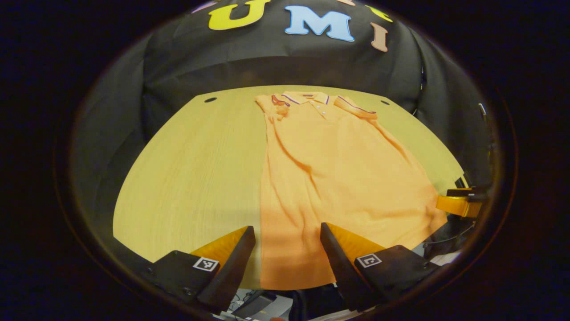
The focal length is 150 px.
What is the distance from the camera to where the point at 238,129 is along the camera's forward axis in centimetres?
34.2

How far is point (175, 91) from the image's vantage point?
1.972 ft

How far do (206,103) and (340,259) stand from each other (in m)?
0.691

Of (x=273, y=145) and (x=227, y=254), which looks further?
(x=273, y=145)

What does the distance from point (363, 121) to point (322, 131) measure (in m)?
0.170

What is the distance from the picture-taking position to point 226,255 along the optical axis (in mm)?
78

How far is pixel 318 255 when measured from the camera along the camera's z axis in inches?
5.43

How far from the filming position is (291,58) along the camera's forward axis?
0.542 metres

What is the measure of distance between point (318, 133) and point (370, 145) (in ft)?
0.430

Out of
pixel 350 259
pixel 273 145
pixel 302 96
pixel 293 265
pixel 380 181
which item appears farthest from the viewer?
pixel 302 96

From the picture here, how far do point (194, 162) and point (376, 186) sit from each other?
1.174 ft

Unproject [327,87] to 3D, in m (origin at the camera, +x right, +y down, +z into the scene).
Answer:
(0.237, -0.473, 0.658)

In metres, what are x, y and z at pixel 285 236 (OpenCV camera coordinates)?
(0.002, 0.107, 0.161)

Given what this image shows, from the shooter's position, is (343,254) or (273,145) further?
(273,145)

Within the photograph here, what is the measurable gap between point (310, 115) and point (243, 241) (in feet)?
1.257

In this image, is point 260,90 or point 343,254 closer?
point 343,254

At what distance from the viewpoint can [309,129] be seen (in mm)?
333

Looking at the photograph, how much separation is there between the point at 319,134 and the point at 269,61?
0.592 m

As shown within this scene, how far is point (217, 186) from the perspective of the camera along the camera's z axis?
0.717 feet

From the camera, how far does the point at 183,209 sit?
0.591 feet

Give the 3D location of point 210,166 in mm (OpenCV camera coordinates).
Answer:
(-142, 8, 250)

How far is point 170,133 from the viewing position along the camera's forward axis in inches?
13.54

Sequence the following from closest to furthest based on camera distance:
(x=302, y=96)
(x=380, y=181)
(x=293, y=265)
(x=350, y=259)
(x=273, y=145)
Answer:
(x=350, y=259)
(x=293, y=265)
(x=380, y=181)
(x=273, y=145)
(x=302, y=96)
